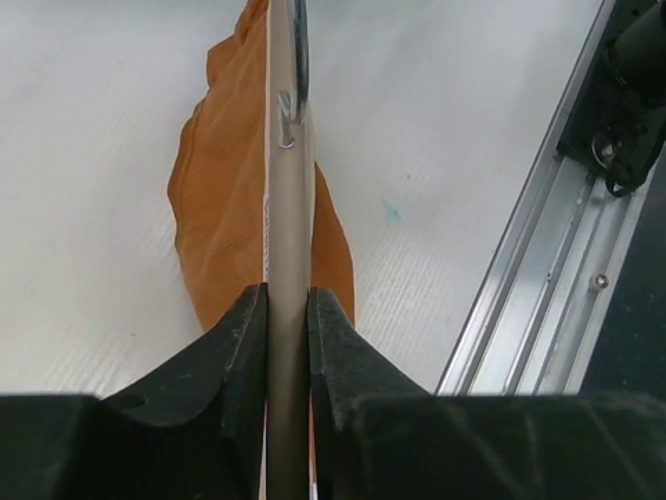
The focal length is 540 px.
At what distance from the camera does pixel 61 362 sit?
305 mm

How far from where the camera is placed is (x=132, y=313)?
31.9 centimetres

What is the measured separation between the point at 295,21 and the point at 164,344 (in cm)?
22.8

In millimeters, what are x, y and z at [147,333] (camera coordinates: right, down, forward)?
(-110, 49, 318)

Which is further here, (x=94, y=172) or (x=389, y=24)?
(x=389, y=24)

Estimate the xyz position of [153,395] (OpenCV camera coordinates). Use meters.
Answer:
(-0.025, 0.020, 0.075)

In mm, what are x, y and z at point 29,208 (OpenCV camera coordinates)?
(-185, -25, 320)

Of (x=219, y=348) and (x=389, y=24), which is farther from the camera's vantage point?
(x=389, y=24)

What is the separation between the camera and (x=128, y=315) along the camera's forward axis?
1.045ft

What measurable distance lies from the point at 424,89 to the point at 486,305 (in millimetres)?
163

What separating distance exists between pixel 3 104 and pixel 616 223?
1.421 ft

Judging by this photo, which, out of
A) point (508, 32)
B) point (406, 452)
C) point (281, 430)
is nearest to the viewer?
point (406, 452)

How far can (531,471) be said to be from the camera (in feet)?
0.10

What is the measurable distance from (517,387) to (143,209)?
0.27 meters

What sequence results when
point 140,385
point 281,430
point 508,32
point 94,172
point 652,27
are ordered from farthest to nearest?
point 508,32 → point 652,27 → point 94,172 → point 281,430 → point 140,385

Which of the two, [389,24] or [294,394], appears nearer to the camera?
[294,394]

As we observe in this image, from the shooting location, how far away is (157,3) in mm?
370

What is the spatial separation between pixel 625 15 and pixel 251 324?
467 millimetres

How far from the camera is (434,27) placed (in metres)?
0.42

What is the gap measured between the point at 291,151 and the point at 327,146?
23.5cm

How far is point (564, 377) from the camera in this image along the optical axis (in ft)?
1.22

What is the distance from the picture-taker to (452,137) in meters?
0.40

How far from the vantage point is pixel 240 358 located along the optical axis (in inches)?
3.66
